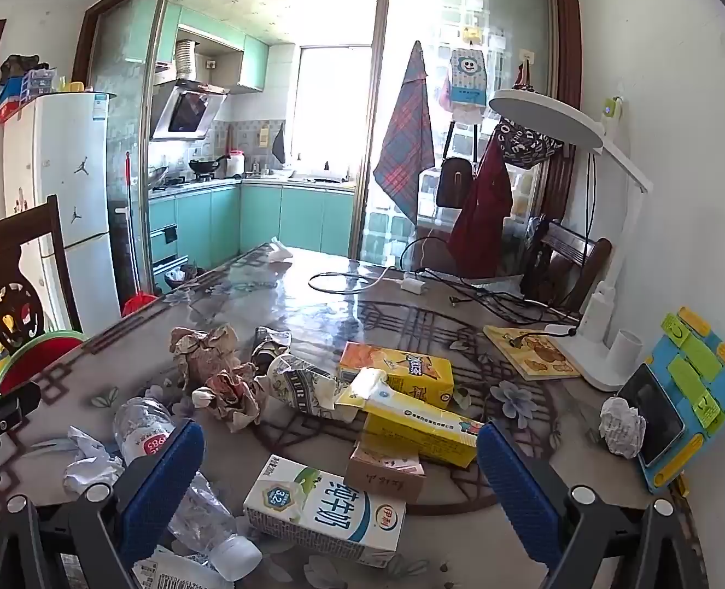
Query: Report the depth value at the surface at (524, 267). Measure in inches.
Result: ~44.4 inches
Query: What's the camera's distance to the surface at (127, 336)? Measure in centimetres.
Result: ~41.2 centimetres
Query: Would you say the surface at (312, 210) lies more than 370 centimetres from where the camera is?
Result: No
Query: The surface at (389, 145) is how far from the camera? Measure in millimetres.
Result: ~1155 millimetres
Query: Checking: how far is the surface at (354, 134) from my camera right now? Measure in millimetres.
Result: ~2969 millimetres
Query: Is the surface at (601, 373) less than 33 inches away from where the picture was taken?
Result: Yes
